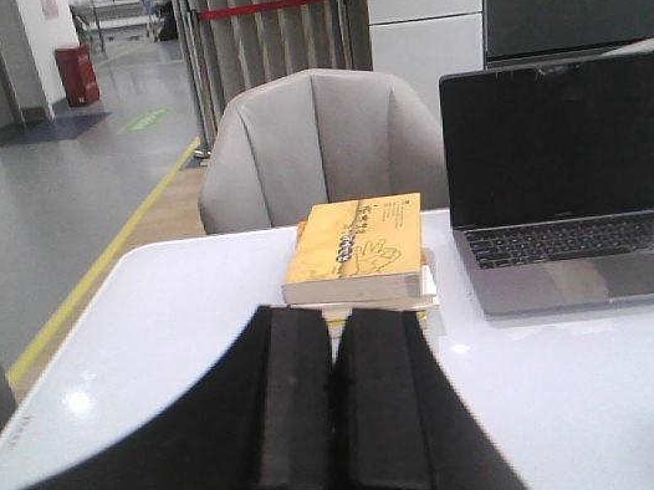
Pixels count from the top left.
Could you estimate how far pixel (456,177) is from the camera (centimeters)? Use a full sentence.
The depth of pixel (456,177) is 80.5 cm.
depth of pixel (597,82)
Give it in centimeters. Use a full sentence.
The estimated depth of pixel (597,82) from the camera is 76.3 cm.
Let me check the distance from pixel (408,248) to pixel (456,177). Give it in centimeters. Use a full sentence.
The distance separating pixel (408,248) and pixel (456,177) is roughly 19.0 cm.
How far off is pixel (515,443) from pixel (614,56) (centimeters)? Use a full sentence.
The actual distance between pixel (614,56) and pixel (515,443) is close to 51.8 cm.
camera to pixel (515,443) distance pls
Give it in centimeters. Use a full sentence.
Measured from the camera, pixel (515,443) is 49.2 cm away.
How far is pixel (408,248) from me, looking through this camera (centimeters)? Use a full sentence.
The estimated depth of pixel (408,248) from the camera is 66.3 cm.
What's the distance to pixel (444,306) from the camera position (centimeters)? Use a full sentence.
The depth at pixel (444,306) is 67.8 cm.
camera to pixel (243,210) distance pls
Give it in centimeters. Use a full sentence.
In this image, the depth of pixel (243,210) is roughly 111.4 cm.
